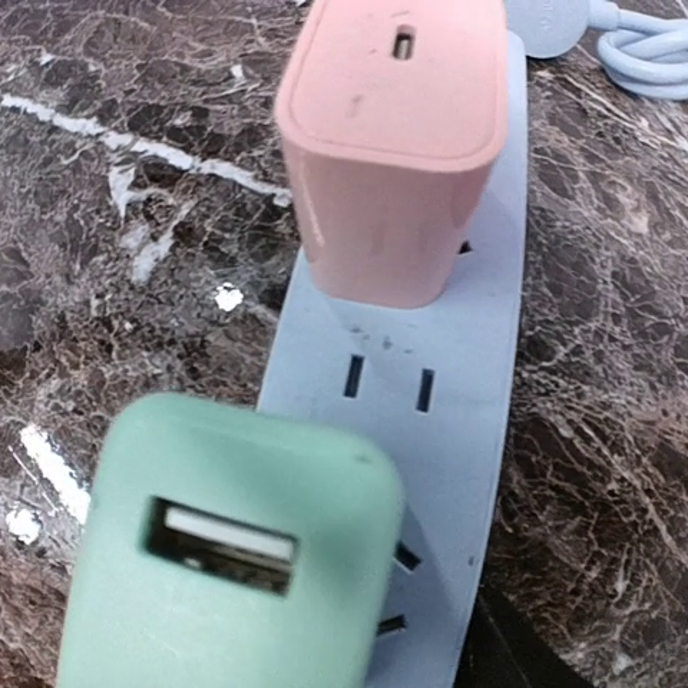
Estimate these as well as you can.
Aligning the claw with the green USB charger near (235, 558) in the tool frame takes 1.2 cm left and 4.5 cm up.
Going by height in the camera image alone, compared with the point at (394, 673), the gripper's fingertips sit higher.
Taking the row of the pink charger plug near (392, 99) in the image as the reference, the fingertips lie below it.
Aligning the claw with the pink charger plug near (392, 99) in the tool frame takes 0.6 cm right and 9.0 cm up.
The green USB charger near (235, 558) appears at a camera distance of 4.9 cm.
